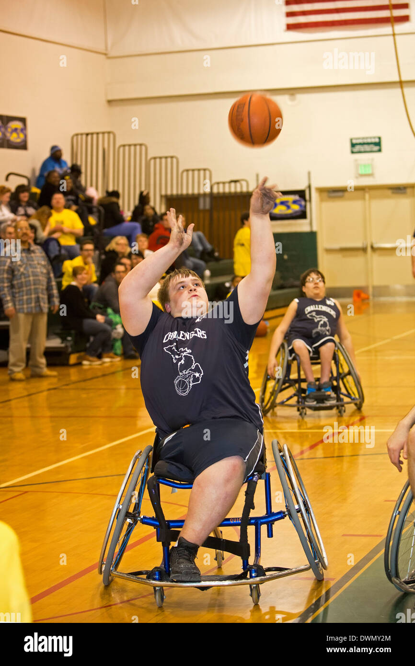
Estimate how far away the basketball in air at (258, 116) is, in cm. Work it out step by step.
Opposite edges: (227, 120), (282, 120)
Actual size ≈ 27.0 cm
Size in pixels = 282 − 227 = 55 px
Focal length ≈ 850 px
Distance from the camera = focal length × actual size / size in pixels = 850 × 27.0 / 55 = 417.3 cm
